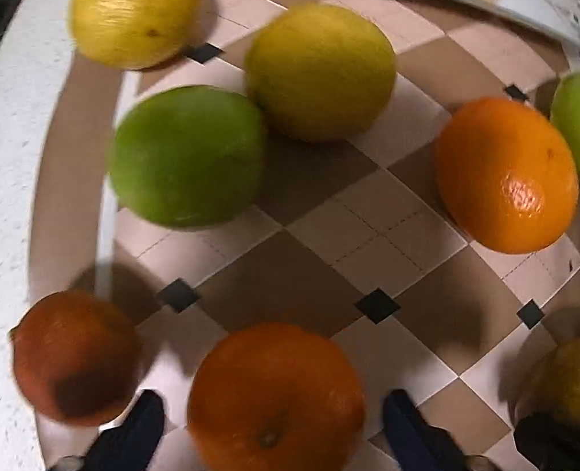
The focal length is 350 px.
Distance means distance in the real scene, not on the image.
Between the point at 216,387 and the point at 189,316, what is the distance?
4.9cm

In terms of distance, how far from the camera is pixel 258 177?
0.12m

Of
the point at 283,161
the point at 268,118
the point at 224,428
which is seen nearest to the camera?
the point at 224,428

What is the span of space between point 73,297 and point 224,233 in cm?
6.7

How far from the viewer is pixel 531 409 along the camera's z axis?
10.4 cm

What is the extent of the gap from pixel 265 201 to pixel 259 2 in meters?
0.12

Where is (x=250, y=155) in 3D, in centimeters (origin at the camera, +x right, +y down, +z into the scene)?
(-1.2, -2.6, 11.1)

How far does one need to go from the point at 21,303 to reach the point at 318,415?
0.16m

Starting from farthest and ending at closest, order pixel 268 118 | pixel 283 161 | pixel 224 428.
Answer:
pixel 283 161 > pixel 268 118 > pixel 224 428

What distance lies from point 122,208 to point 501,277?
0.583ft

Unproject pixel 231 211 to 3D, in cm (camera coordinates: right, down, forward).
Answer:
(-2.0, -0.9, 12.0)

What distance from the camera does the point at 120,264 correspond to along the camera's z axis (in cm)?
14.4

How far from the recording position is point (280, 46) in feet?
0.35

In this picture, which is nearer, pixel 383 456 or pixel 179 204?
pixel 179 204

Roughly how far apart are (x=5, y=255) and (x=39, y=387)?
98mm

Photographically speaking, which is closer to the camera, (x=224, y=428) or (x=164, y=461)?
(x=224, y=428)

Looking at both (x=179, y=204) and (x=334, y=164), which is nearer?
(x=179, y=204)

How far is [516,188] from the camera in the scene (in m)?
0.10

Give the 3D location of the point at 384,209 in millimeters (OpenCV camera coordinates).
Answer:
(41, -12, 148)

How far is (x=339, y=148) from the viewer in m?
0.15

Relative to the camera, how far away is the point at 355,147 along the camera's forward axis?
151mm

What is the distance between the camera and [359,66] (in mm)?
107

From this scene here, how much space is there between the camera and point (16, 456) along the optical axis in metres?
0.13
